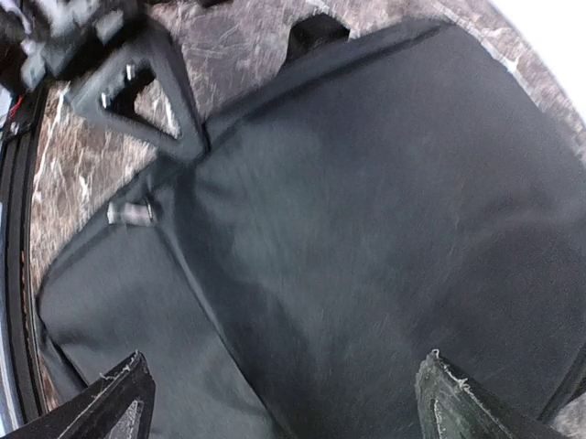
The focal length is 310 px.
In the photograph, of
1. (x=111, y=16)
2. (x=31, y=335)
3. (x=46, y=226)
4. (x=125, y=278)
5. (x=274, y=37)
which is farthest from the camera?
(x=274, y=37)

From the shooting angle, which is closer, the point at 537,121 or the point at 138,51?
the point at 138,51

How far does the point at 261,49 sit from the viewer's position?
1.049ft

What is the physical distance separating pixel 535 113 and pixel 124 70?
269 mm

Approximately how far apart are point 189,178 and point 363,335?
12.6cm

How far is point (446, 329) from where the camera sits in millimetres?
135

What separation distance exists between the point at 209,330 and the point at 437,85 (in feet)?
0.68

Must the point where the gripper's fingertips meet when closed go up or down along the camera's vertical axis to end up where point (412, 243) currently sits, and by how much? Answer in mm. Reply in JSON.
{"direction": "up", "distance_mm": 40}

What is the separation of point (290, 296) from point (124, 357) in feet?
0.34

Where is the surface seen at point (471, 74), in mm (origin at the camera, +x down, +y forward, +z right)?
(-106, 183, 135)

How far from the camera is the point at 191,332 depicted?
15.2 centimetres

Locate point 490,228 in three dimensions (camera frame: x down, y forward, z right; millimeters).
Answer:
(5, 149, 114)

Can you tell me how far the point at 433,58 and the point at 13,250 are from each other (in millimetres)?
447

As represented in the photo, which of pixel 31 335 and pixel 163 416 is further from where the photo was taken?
pixel 31 335

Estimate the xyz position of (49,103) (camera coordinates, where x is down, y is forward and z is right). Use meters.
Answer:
(-0.159, 0.326, -0.322)

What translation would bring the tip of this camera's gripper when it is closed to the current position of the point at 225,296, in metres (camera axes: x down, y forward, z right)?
(-0.013, 0.061, -0.030)

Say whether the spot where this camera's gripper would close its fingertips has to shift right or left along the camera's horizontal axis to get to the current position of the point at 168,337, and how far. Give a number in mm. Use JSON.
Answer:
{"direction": "left", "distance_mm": 63}

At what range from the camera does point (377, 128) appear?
17.4cm

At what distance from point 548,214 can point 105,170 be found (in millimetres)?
375

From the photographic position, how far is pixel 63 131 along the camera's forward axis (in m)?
0.31

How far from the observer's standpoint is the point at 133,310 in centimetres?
15.6

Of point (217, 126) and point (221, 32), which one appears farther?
point (221, 32)

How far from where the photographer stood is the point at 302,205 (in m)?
0.17

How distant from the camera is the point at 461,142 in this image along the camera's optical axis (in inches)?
6.57

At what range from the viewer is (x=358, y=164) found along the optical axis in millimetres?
169

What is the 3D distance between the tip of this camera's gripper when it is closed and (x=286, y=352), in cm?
5.3

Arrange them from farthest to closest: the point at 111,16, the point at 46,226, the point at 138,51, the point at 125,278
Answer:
1. the point at 46,226
2. the point at 125,278
3. the point at 138,51
4. the point at 111,16
